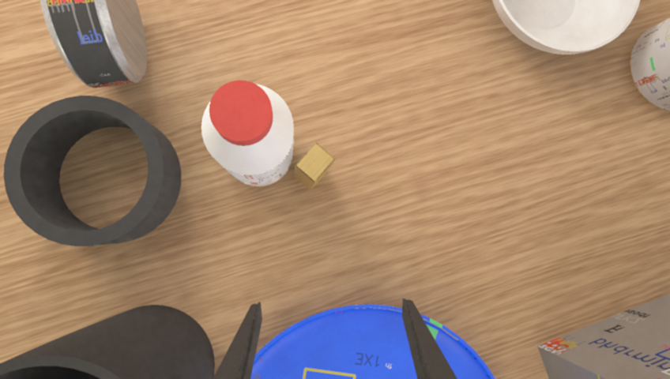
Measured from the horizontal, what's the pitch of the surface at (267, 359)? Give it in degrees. Approximately 28 deg.
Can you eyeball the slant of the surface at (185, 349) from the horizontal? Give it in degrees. Approximately 88 deg.
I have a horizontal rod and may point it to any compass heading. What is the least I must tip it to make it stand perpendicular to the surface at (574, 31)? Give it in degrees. Approximately 59 deg.
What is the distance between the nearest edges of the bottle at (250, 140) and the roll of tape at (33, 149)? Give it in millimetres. Approximately 32 mm.
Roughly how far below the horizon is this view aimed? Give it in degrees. Approximately 83 deg.
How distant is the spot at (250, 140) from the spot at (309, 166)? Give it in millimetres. Approximately 69 mm.
